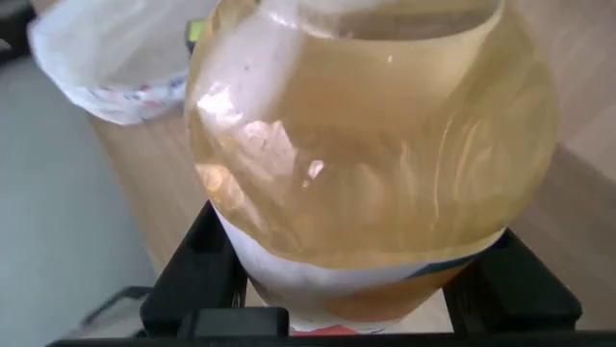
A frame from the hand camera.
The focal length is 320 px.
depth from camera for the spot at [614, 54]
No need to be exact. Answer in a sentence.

The spot at [614, 54] lies at roughly 13 inches from the camera.

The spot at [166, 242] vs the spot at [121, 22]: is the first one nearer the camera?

Yes.

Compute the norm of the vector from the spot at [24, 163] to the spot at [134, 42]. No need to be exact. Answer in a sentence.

The estimated distance from the spot at [134, 42] to the spot at [24, 163] is 50 inches.

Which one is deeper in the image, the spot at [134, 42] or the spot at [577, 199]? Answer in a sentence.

Of the spot at [577, 199] and the spot at [134, 42], the more remote from the camera is the spot at [134, 42].

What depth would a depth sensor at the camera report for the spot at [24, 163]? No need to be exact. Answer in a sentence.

In this image, the depth of the spot at [24, 163] is roughly 53 inches.

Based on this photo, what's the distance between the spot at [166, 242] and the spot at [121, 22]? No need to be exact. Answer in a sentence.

The distance of the spot at [166, 242] from the spot at [121, 22] is about 13 inches.

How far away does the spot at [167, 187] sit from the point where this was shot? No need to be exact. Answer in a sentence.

From the lens, the spot at [167, 187] is about 16 inches away.

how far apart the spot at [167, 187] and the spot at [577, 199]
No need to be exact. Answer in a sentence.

A straight line from the spot at [167, 187] to the spot at [577, 199] would be 20 inches long.

